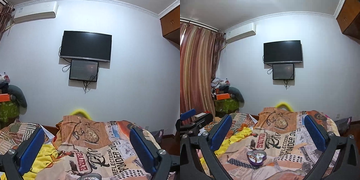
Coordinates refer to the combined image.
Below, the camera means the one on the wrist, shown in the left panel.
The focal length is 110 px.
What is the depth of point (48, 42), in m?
1.491
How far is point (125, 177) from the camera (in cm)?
32.6
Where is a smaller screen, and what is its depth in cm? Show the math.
Location: (84, 71)
Edge pixels: (69, 69), (98, 72)
Apparent span = √((98 - 69)² + (72 - 69)²) = 29 px
Real span ≈ 40.0 cm
Distance from the camera = focal length × real span / apparent span = 110 × 40.0 / 29 = 151.7 cm
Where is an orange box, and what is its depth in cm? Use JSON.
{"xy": [0, 98], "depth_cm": 112.7}
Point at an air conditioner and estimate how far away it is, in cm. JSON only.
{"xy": [35, 12], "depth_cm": 125.2}
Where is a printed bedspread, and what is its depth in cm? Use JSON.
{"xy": [115, 160], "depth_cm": 47.9}
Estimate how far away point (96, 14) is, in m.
1.431
